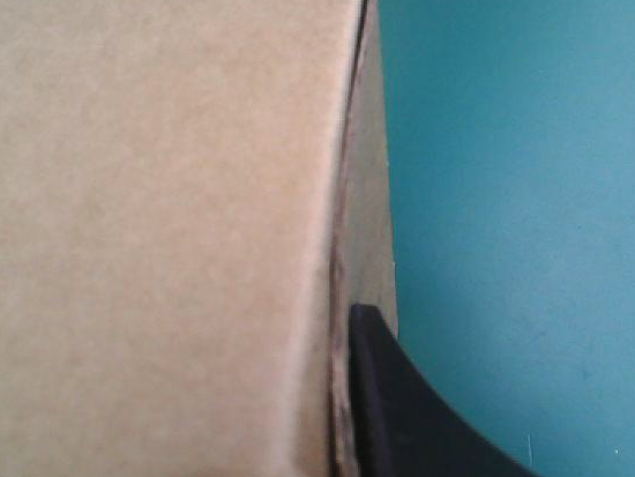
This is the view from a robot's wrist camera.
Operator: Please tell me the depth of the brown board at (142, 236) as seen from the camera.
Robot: 89 mm
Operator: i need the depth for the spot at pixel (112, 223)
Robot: 91 mm
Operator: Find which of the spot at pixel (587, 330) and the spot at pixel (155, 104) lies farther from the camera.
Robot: The spot at pixel (587, 330)
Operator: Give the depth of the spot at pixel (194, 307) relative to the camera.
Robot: 81 mm
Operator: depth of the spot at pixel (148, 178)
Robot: 95 mm
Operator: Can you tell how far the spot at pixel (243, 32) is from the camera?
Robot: 111 mm
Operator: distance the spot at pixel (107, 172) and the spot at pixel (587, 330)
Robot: 207 mm
